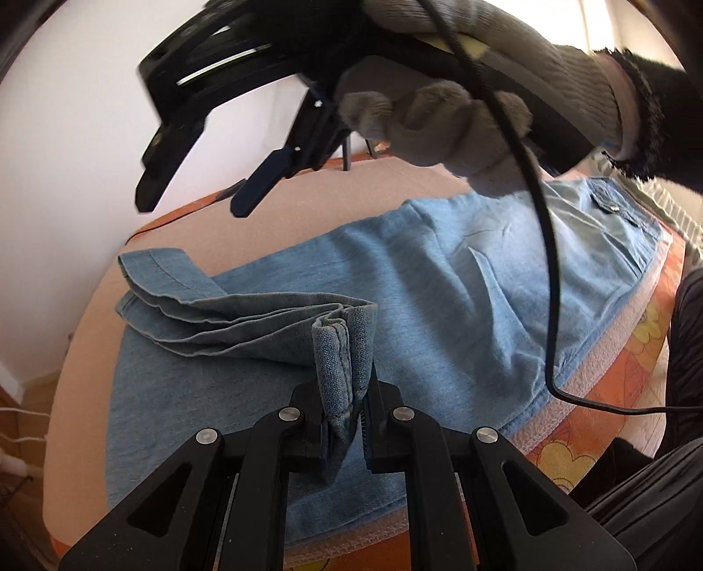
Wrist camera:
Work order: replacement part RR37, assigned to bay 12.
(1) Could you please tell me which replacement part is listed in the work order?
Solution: The replacement part listed is RR37.
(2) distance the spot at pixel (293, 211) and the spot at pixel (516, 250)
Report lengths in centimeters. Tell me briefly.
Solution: Between the spot at pixel (293, 211) and the spot at pixel (516, 250), the distance is 26.3 cm.
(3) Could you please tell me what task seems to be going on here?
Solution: Folding a denim garment
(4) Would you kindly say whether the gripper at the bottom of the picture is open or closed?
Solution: The gripper is closed on some fabric.
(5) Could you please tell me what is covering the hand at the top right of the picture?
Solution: A light grey knitted glove
